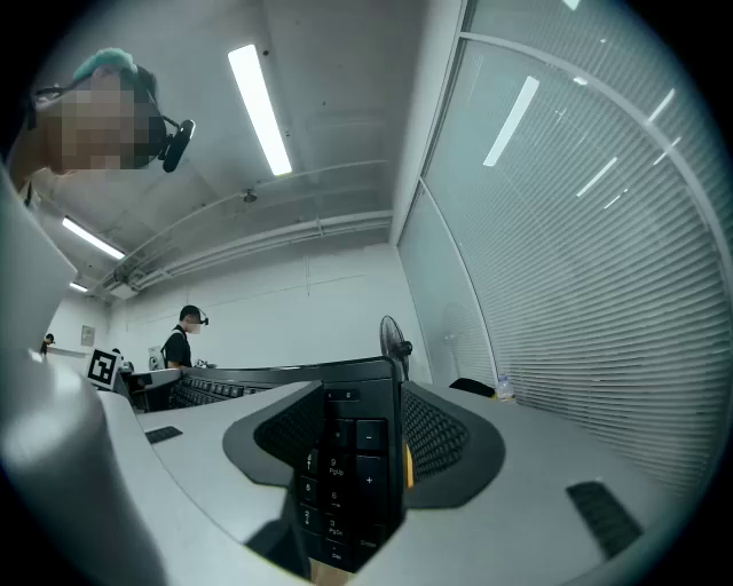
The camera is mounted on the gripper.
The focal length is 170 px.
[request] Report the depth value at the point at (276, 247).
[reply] Approximately 155 centimeters.
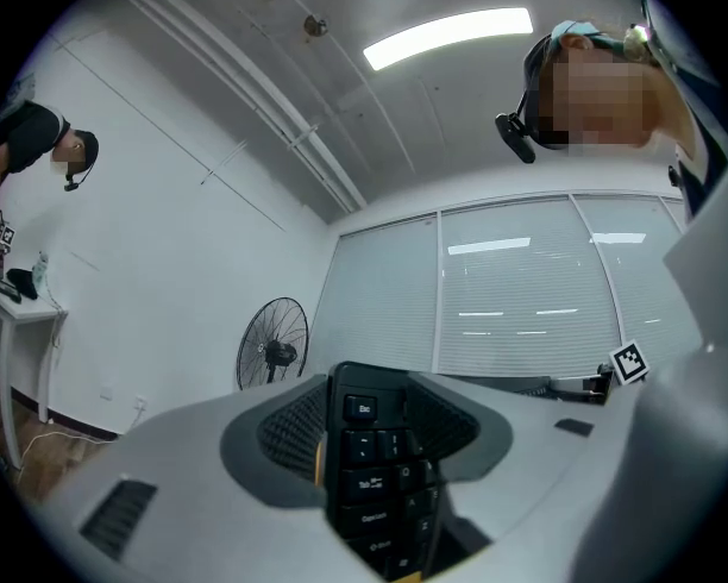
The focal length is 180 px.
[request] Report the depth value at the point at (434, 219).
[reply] Approximately 109 centimeters.
